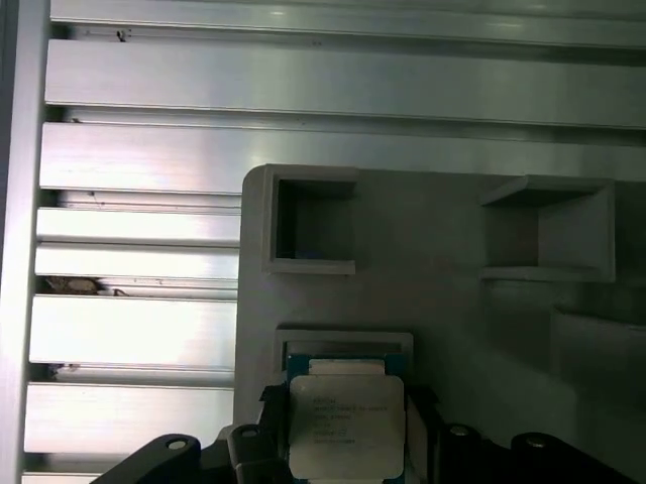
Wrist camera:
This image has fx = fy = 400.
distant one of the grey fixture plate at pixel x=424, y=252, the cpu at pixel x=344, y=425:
The grey fixture plate.
